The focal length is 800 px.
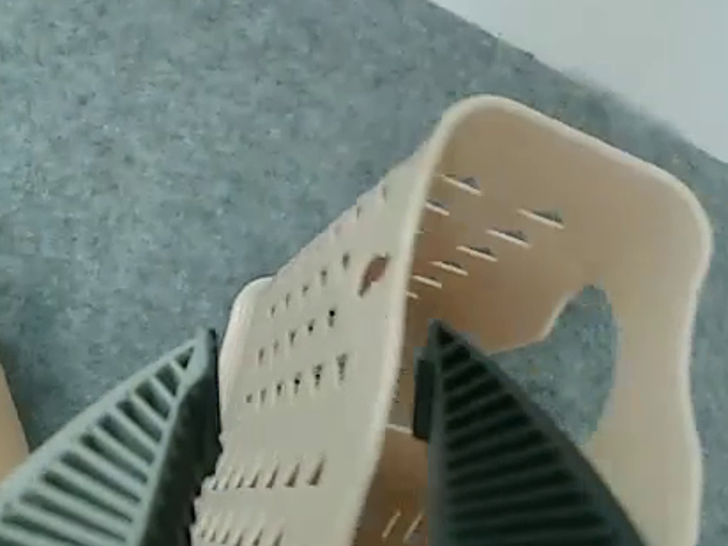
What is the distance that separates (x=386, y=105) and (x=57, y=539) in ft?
1.047

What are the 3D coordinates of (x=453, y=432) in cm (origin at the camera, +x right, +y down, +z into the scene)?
(1.2, 2.1, 10.9)

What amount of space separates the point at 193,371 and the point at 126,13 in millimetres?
279

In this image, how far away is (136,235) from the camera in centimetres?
33.8

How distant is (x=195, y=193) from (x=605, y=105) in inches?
8.30

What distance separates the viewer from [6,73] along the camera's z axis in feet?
1.089

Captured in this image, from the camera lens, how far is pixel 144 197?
0.342 metres

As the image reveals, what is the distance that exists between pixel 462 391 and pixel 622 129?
13.20 inches

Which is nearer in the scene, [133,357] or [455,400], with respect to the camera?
[455,400]

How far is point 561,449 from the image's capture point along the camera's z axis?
0.347 ft

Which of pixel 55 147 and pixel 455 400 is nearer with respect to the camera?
pixel 455 400

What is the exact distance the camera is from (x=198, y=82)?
1.180ft

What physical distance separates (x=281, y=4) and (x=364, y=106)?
0.062 meters

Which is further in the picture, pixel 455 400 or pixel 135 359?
pixel 135 359

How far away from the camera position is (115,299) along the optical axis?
0.328 metres

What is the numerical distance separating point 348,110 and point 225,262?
0.311ft

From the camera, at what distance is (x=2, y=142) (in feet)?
1.070

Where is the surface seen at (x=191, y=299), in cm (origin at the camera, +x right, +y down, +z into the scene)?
(-7.4, 1.1, 33.9)

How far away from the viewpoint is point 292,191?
0.363 meters

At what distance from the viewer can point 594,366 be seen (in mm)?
396

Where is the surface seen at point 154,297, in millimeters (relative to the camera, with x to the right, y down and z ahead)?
(-89, 11, 334)
